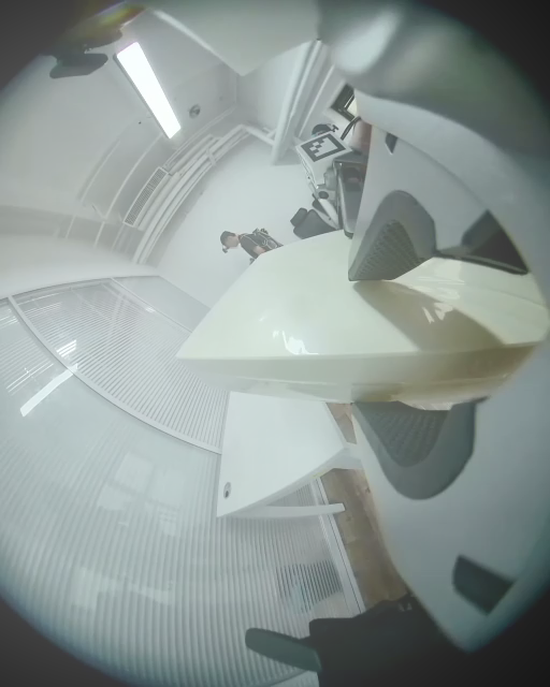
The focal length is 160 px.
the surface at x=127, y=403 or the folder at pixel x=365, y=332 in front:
the folder at pixel x=365, y=332
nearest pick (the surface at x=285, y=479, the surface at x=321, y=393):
the surface at x=321, y=393
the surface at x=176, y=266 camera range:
219.3 centimeters
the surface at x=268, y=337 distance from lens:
11.5 centimeters
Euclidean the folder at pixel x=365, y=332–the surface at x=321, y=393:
5.0 centimeters
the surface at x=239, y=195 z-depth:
203.8 centimeters
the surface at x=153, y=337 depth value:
107.2 centimeters
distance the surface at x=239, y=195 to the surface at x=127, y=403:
300.4 centimeters
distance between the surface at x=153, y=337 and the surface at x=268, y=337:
132.7 centimeters
